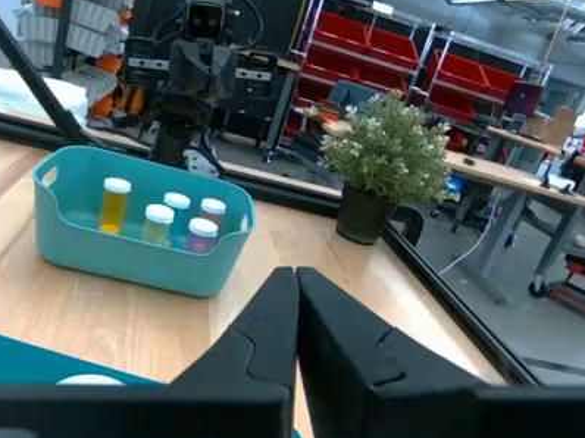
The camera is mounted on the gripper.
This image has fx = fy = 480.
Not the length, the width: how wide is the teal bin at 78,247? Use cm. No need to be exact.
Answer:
The breadth of the teal bin at 78,247 is about 18 cm.
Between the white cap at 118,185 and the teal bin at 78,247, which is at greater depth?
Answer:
Of the white cap at 118,185 and the teal bin at 78,247, the one with the larger depth is the white cap.
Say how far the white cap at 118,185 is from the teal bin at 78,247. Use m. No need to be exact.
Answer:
Straight-line distance, the white cap at 118,185 to the teal bin at 78,247: 0.09 m.
